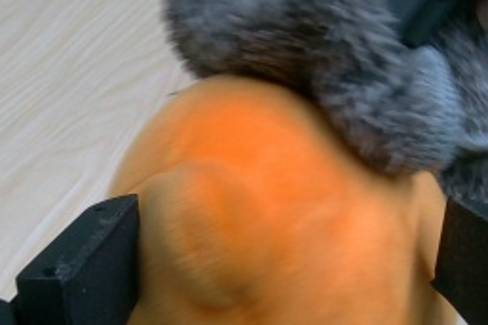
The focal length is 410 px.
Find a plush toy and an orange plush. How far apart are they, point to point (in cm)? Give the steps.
Plush toy: at (285, 168), depth ≈ 9.9 cm
Orange plush: at (291, 320), depth ≈ 9.4 cm
Difference across the image ≈ 3.5 cm
Depth difference = 9.9 − 9.4 = 0.5 cm
Distance = √(difference across the image² + depth difference²) = √(3.5² + 0.5²) = 3.5 cm
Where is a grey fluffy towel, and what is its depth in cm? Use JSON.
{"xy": [439, 107], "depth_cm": 9.9}
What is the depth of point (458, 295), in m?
0.090
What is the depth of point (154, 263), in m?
0.083
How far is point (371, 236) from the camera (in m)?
0.102
